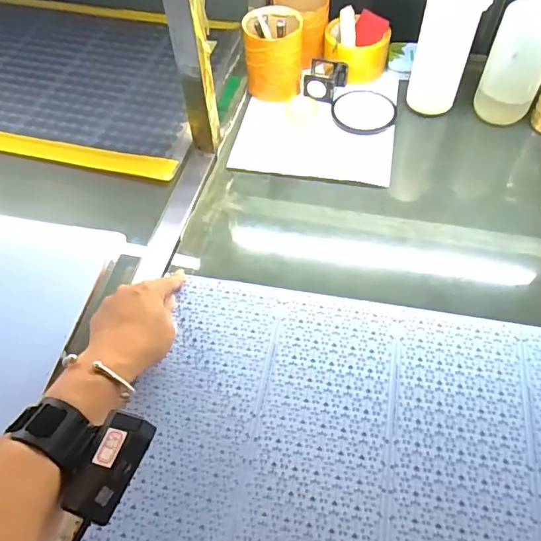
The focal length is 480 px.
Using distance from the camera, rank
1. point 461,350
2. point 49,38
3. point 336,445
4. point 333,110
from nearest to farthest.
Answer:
1. point 336,445
2. point 461,350
3. point 333,110
4. point 49,38

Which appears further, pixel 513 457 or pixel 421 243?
pixel 421 243

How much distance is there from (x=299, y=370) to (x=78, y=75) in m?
0.602

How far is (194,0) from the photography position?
0.490m

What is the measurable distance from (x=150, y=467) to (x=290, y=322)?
191 mm

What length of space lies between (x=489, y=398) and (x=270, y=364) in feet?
0.683

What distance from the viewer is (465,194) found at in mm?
762

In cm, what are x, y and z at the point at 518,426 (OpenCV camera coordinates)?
(22.4, 14.1, 43.2)

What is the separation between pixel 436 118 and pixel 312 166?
0.680 ft

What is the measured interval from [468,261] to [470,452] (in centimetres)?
21.3

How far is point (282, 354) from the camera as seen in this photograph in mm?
481

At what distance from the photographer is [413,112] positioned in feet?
2.269

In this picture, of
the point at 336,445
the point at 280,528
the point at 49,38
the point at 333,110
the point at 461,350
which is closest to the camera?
the point at 280,528

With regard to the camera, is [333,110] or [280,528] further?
[333,110]

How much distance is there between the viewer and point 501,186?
73.9cm

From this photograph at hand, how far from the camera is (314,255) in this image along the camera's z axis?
548 mm

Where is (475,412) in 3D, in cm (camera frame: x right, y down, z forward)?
(18.8, 13.1, 44.0)

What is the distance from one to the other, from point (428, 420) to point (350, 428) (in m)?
0.072

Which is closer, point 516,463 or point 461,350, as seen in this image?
point 516,463

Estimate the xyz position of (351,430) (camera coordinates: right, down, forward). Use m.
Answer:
(0.074, 0.146, 0.436)

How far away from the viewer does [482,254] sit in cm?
54.3

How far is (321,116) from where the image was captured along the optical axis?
2.226 ft

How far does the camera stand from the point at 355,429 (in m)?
0.436
